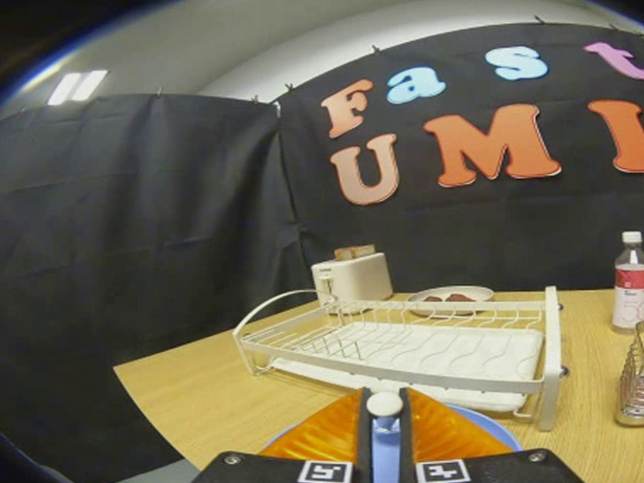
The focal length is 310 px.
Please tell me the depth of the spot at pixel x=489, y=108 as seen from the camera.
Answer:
67.1 centimetres.
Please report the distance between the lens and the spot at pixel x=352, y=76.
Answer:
95.7 centimetres.
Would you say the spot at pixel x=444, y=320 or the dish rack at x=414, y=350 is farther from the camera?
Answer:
The spot at pixel x=444, y=320.
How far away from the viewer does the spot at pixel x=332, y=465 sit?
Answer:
6.1 centimetres.
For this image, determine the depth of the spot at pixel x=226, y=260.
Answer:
112.5 centimetres.
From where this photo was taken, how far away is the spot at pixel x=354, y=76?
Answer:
95.1 centimetres.
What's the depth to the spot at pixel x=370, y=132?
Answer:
94.3 centimetres.
